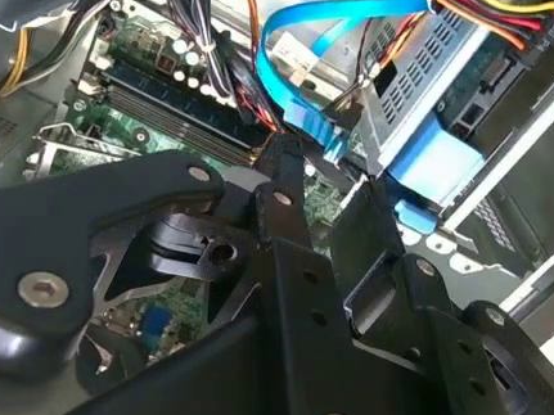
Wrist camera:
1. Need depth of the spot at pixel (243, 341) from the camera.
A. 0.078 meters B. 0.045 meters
A
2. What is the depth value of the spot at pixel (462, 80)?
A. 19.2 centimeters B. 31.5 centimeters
A
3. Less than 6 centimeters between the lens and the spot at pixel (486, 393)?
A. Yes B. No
B
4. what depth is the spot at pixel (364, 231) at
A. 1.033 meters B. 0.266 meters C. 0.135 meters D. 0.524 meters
C
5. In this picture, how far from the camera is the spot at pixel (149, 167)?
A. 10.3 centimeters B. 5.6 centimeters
A
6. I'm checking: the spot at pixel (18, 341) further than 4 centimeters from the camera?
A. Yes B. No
A
